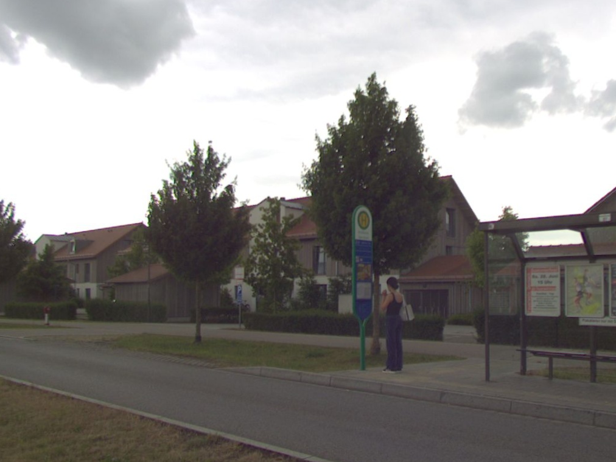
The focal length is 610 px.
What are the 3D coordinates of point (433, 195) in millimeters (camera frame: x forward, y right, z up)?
(14531, 3025, 830)

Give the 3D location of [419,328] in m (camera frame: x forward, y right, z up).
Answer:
(20.58, 3.82, -3.25)

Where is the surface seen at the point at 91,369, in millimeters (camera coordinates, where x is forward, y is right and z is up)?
(11572, -4121, -2564)

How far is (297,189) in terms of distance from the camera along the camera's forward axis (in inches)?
576

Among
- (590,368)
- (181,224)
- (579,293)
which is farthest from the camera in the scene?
(181,224)

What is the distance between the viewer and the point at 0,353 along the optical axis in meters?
14.4

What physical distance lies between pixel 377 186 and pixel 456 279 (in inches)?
1000

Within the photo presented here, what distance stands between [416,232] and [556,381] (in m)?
4.99

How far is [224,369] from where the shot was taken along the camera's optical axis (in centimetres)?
1174

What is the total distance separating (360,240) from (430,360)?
10.9 feet

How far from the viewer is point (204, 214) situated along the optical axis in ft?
63.2

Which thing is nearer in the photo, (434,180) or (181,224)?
(434,180)

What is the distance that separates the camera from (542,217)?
897 centimetres

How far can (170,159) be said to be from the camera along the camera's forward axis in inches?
775

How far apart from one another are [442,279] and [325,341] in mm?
19650

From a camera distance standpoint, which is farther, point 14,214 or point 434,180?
point 14,214

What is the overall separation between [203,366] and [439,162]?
6974 millimetres

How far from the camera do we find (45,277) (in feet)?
169

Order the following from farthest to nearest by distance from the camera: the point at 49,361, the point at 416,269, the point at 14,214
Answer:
the point at 14,214 → the point at 416,269 → the point at 49,361

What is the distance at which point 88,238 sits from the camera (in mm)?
79632

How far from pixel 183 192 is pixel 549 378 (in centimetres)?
1363

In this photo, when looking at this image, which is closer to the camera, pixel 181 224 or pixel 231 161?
pixel 181 224

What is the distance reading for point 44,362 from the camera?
1263cm
